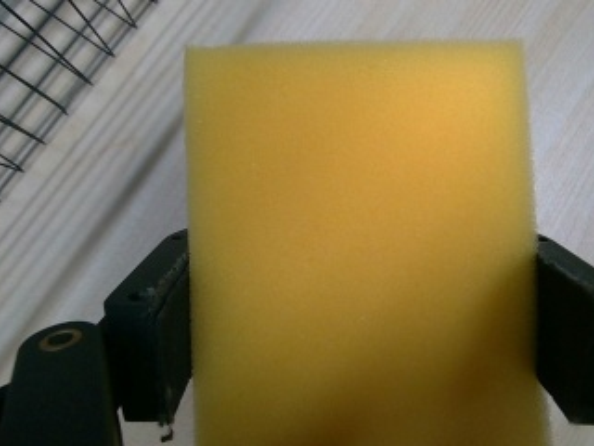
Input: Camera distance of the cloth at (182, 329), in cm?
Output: I can't tell, because I don't see any cloth.
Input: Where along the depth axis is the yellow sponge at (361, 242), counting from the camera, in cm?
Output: 7.7 cm, roughly.
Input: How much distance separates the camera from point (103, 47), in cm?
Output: Roughly 15.4 cm.
